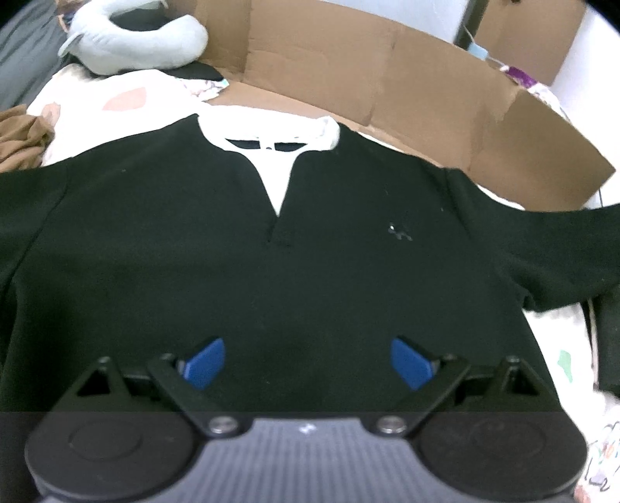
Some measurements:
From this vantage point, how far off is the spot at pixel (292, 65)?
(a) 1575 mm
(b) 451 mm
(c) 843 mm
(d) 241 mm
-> b
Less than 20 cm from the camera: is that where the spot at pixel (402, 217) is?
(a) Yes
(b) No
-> b
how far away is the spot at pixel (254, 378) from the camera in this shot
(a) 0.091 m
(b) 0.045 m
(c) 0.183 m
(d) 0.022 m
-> c
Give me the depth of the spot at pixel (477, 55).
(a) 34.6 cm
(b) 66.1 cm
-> a
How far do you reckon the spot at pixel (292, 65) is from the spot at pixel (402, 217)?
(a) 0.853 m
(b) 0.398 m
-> b
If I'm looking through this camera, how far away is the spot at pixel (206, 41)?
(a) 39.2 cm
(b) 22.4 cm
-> a
